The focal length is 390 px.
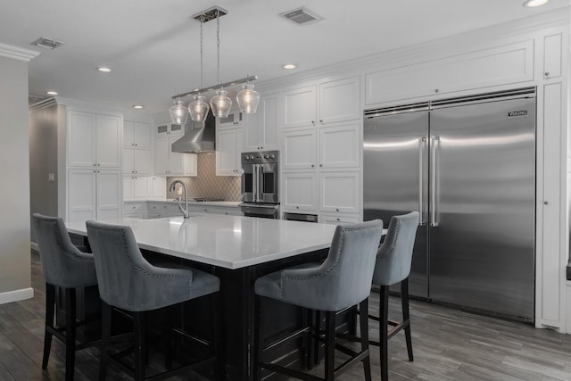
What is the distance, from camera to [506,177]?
3.28 m

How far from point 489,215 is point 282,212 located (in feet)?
7.79

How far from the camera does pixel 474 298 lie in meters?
3.48

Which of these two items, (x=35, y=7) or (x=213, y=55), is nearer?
(x=35, y=7)

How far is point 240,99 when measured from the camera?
10.1 ft

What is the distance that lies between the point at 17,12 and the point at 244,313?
2.88 metres

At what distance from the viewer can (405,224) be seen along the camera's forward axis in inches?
90.8

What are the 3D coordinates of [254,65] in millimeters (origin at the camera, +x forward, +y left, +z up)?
(4340, 341, 1385)

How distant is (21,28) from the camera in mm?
3279

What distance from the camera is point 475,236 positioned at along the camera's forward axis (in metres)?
3.44

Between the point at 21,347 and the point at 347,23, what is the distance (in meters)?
3.48

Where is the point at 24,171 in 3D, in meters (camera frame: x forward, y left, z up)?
(3.96, 2.64, 0.19)

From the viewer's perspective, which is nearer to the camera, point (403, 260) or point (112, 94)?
point (403, 260)

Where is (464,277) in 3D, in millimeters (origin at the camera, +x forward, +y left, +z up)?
(3523, -1611, -787)

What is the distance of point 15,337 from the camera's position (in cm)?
296

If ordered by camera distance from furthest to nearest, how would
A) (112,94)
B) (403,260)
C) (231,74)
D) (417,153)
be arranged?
(112,94), (231,74), (417,153), (403,260)

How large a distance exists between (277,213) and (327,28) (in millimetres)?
2398

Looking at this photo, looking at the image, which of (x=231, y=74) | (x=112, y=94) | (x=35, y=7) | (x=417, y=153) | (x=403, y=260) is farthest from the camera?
(x=112, y=94)

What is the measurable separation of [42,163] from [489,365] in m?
6.74

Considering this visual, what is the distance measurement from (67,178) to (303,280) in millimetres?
5358

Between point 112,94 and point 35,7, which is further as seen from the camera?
point 112,94

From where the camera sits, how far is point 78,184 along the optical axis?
20.0 feet

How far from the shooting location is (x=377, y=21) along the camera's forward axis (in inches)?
125
